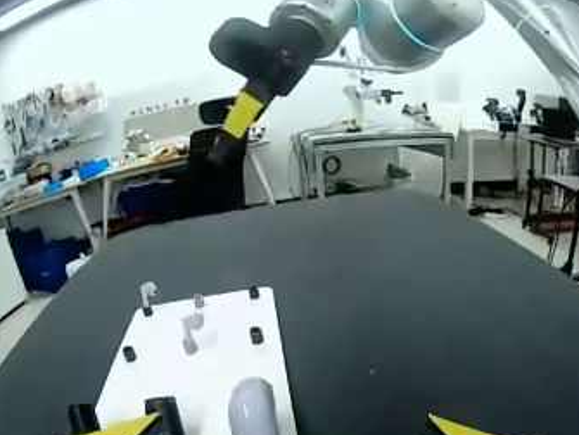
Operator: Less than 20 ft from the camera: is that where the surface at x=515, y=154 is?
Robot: Yes.
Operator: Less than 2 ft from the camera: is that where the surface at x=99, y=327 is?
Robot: Yes.
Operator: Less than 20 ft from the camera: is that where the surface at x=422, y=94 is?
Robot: Yes.
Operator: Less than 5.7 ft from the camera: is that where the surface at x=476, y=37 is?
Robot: No.
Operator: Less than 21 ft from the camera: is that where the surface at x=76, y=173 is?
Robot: Yes.
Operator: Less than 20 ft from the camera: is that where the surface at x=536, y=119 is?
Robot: Yes.
